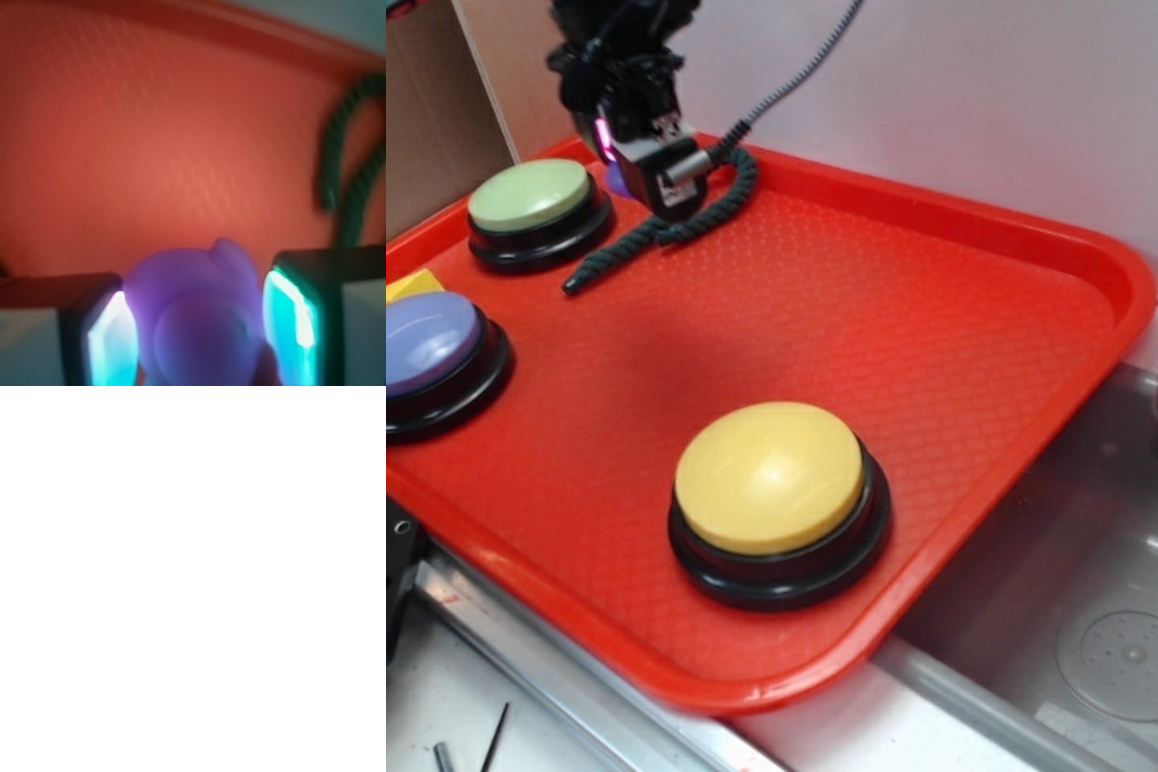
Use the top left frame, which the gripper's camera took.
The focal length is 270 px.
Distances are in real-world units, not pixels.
The distance separating the spot at pixel (x=200, y=13) and the spot at pixel (x=360, y=214) is roughly 6 inches.
Judging by eye, the spot at pixel (x=200, y=13) is 6 inches from the camera.
Measured from the camera, the spot at pixel (x=208, y=101) is 6 inches away.
Going straight from the spot at pixel (x=169, y=41) to the spot at pixel (x=372, y=39) covers 5 inches.
The z-distance from the camera to the spot at pixel (x=372, y=39) is 6 inches.
